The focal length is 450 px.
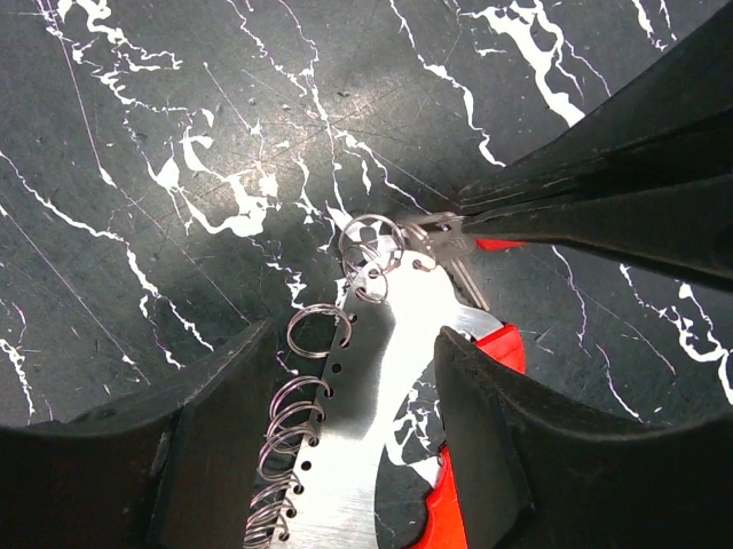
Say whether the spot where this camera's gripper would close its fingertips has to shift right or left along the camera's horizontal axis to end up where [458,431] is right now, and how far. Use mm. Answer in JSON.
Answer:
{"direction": "right", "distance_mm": 27}

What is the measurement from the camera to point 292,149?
0.527ft

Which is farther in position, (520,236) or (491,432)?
(520,236)

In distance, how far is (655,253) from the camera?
3.15 inches

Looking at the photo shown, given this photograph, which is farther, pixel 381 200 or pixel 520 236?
pixel 381 200

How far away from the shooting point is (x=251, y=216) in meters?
0.160

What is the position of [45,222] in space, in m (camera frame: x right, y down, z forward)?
(-0.103, -0.018, 0.146)

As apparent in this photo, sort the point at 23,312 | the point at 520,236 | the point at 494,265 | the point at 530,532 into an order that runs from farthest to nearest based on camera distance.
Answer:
the point at 494,265 > the point at 23,312 > the point at 520,236 > the point at 530,532

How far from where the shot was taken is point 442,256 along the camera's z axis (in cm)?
17.6

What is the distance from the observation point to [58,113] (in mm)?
143

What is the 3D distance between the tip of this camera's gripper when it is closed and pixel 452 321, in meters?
0.050

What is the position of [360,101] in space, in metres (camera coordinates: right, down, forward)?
(0.001, -0.064, 0.164)

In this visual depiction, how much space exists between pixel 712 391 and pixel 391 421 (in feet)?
0.540

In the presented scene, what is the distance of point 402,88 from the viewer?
167 millimetres

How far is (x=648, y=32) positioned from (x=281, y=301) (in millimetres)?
189

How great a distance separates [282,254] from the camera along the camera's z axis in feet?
0.539

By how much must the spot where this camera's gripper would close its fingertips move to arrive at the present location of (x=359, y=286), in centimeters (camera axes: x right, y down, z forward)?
(0.2, -1.5, 2.0)

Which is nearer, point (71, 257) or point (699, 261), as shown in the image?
point (699, 261)

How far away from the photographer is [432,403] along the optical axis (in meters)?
0.184

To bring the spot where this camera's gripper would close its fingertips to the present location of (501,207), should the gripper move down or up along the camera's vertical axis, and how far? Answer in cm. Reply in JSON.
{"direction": "up", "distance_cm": 3.7}

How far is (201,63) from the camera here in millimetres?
151

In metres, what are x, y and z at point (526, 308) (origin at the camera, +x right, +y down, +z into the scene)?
(0.071, 0.013, 0.189)

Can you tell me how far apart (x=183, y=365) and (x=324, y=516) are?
0.268 feet

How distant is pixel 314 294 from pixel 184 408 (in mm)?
94

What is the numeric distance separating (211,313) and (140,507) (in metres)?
0.104

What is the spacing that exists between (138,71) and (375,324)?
0.120 m

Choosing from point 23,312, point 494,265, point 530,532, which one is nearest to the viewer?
point 530,532
